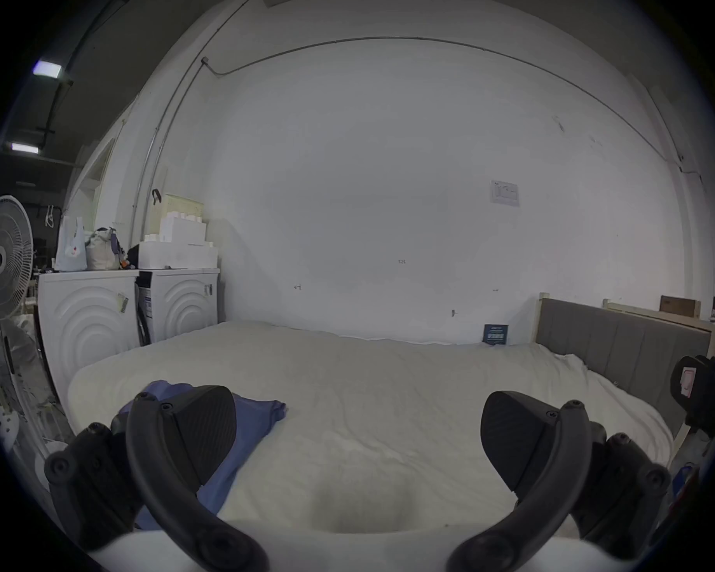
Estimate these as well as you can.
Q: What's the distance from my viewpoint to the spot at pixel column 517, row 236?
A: It's 114.5 cm away.
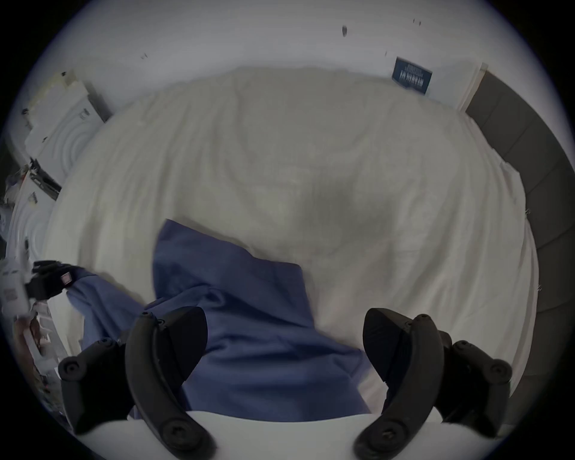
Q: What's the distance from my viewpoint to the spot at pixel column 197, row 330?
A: It's 8.0 cm away.
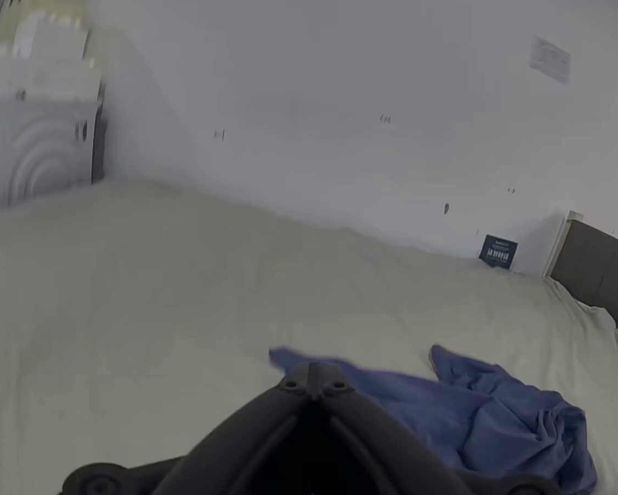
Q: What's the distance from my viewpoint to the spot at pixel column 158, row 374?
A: It's 35.7 cm away.
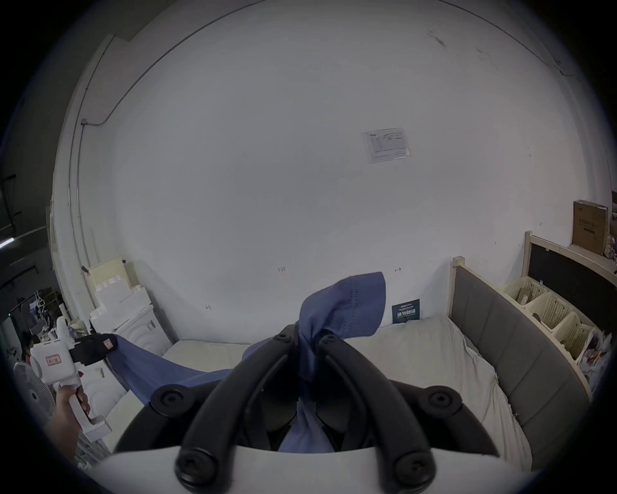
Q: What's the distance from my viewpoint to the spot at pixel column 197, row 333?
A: It's 121.0 cm away.
